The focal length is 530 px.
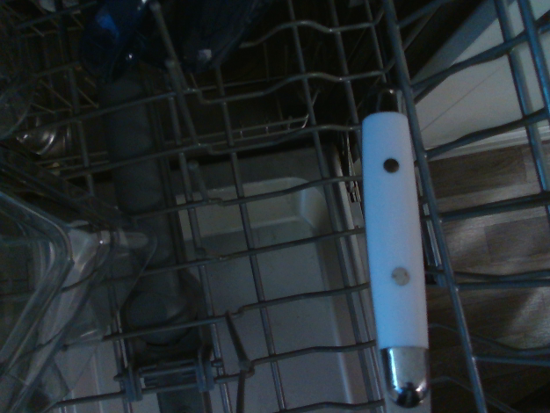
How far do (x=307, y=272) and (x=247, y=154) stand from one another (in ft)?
0.569

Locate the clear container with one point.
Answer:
[39, 286]

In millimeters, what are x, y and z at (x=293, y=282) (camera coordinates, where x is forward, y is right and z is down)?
(692, 25, 99)

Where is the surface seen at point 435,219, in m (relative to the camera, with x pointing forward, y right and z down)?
(0.228, 0.069, 0.005)

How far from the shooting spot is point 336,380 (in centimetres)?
66.9

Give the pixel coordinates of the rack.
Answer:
[257,302]

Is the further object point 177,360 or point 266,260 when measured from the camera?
point 266,260

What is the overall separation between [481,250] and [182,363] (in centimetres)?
114.7

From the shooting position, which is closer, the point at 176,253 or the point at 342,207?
the point at 176,253

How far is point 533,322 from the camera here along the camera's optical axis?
1300mm

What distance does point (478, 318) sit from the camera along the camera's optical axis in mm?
1289

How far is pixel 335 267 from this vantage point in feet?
2.274

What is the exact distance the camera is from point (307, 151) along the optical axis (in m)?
0.678

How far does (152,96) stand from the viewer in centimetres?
29.1

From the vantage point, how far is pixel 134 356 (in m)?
0.301

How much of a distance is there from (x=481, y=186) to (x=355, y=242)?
76.3 centimetres

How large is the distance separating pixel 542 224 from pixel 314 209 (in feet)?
2.869

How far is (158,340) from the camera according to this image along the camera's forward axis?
302mm

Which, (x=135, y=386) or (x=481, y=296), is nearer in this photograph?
(x=135, y=386)
